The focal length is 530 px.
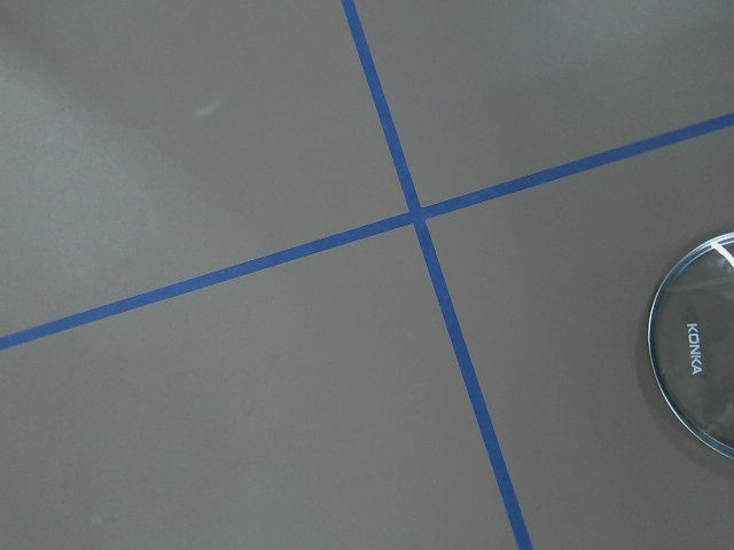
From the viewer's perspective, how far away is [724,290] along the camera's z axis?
1.317ft

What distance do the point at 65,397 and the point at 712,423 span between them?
0.498 m

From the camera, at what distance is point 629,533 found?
383 millimetres

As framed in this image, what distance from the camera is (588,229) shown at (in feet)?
1.364

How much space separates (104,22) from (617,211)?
467mm

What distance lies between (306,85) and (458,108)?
0.421 feet

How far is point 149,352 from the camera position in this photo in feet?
1.405

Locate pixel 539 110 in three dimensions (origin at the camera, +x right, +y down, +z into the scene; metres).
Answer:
(0.140, -0.135, 0.432)

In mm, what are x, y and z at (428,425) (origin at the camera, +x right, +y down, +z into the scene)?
(47, 113, 404)

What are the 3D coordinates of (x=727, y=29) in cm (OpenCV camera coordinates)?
(29.4, -20.2, 43.0)

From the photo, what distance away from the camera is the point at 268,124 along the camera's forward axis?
1.466 ft

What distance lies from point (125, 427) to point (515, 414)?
30.4 cm

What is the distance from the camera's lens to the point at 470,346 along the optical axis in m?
0.410

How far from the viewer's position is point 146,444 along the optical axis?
0.418 metres

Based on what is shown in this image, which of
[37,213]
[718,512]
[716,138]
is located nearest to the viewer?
[718,512]

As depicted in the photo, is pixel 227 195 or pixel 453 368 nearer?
pixel 453 368

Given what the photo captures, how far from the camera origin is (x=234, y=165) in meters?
0.444

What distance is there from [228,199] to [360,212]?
0.110m

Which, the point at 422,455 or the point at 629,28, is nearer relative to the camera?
the point at 422,455

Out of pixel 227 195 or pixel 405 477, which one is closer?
pixel 405 477

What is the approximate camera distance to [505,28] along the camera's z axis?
0.444m

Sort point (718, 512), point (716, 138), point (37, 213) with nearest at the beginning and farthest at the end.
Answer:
point (718, 512) → point (716, 138) → point (37, 213)

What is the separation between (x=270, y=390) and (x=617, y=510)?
0.272 meters
